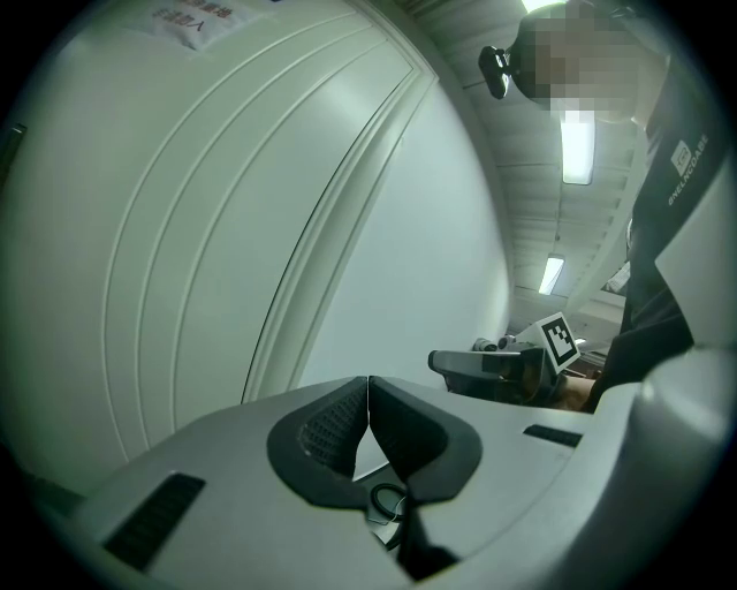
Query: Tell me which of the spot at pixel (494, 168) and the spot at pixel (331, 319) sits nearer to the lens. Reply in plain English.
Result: The spot at pixel (331, 319) is closer to the camera.
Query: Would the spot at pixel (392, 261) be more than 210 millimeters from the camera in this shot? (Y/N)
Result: Y
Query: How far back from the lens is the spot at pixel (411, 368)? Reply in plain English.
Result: 706 millimeters from the camera.
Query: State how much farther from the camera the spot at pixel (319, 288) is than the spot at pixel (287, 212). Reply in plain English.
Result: Around 63 millimeters deeper.
